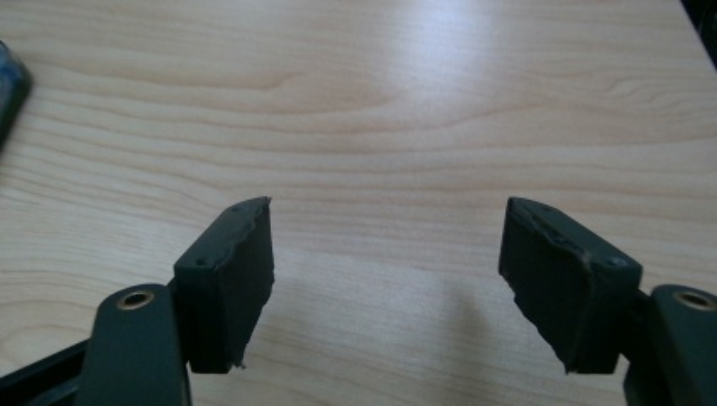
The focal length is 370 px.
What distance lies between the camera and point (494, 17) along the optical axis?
19.7cm

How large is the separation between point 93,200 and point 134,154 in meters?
0.023

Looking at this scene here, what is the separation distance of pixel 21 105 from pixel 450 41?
19.8 centimetres

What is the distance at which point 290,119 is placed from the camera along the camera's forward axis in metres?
0.156

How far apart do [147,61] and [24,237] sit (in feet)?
0.306

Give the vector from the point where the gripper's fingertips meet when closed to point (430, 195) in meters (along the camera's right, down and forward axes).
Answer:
(0.019, -0.011, 0.027)

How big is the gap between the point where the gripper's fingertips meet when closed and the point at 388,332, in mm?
32

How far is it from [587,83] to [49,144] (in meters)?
0.236

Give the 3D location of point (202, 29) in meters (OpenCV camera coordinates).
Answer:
(-0.079, -0.089, 0.186)

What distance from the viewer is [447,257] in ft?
0.416

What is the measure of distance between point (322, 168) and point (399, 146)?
3.3 centimetres

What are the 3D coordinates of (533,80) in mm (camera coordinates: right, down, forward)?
(83, -58, 172)

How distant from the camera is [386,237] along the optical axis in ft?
0.426

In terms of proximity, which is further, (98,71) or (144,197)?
(98,71)

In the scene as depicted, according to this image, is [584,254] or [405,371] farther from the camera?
[405,371]

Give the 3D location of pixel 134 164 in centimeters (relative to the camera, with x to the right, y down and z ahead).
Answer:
(-8.7, -1.5, 14.3)

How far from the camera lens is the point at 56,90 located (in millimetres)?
162

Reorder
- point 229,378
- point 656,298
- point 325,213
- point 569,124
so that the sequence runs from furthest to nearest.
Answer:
point 569,124 → point 325,213 → point 229,378 → point 656,298

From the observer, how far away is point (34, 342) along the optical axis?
0.360 feet

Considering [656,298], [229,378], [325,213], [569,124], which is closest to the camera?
[656,298]

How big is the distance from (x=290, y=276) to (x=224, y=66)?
0.109 m

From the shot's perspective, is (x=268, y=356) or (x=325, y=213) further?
(x=325, y=213)

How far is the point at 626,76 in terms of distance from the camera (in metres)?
0.175

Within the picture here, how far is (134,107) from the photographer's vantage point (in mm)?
158

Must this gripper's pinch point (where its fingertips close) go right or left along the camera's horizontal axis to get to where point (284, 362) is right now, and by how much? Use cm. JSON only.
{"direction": "left", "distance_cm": 3.0}

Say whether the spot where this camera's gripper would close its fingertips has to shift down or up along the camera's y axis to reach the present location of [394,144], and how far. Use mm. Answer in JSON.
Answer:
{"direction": "up", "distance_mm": 33}

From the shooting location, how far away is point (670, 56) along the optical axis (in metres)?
0.183
